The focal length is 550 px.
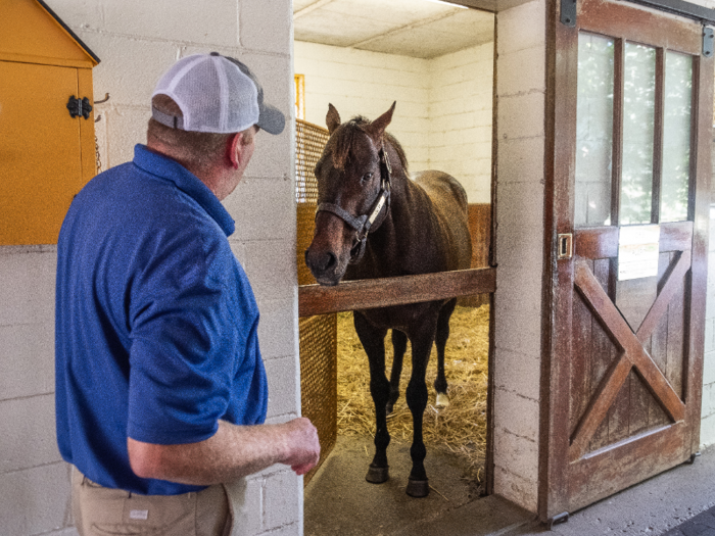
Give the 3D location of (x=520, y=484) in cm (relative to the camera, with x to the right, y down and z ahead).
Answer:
(75, 99, 254)

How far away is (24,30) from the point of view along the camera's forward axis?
1261 mm

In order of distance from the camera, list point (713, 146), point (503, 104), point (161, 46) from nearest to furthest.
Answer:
point (161, 46) < point (503, 104) < point (713, 146)

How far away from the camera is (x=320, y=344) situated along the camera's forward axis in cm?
296

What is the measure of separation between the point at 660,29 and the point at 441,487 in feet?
8.02

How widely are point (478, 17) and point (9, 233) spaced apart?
6.03m

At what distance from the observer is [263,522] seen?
182 cm

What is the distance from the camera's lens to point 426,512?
2.55m

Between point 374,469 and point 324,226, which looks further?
point 374,469

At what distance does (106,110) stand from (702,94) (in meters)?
2.83

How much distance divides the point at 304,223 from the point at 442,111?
6.17 meters

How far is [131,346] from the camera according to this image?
84 centimetres

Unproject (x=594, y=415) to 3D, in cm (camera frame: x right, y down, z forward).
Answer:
(109, 68, 255)

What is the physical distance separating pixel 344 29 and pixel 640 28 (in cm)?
474

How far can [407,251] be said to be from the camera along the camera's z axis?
8.95 ft

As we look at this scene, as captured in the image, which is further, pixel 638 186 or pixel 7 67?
pixel 638 186

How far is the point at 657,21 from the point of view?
2572mm

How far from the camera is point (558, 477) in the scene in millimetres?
2432

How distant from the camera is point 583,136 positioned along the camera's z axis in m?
2.48

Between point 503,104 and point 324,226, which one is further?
point 503,104

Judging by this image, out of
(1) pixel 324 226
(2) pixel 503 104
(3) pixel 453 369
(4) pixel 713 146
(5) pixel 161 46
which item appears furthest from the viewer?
(3) pixel 453 369

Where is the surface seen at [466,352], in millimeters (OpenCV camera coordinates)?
(983, 766, 5004)

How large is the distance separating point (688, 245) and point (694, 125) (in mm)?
617
